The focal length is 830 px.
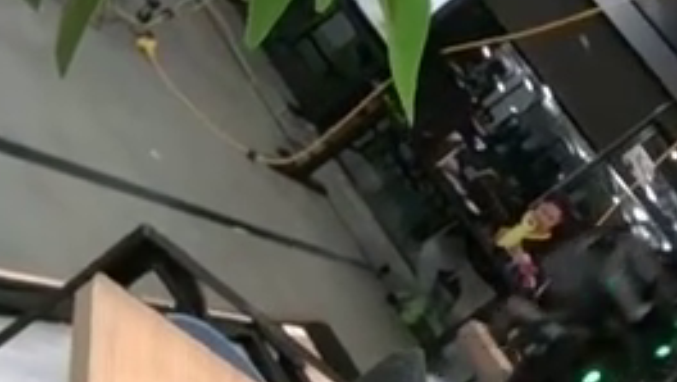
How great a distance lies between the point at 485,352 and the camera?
7.922ft

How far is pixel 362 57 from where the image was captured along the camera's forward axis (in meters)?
5.216

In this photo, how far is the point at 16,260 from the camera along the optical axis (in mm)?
2625

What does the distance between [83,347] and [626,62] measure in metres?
4.557

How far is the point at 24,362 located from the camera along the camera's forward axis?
591 mm

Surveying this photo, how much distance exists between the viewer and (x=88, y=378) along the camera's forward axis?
0.367 meters

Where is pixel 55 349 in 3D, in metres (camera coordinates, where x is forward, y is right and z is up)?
(0.630, -0.195, -0.114)

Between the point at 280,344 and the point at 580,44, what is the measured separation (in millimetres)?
4059

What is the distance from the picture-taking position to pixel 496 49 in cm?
476.2

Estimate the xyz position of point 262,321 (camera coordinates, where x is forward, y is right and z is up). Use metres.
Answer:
(0.960, -0.080, -0.148)

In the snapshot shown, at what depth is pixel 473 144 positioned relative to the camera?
15.329 ft

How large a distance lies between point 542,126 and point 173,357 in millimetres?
4334

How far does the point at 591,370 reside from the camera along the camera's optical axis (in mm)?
639

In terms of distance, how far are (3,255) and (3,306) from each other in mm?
2116

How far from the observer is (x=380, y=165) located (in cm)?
500.5

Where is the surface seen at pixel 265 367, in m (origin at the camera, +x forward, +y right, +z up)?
(0.894, -0.073, -0.186)
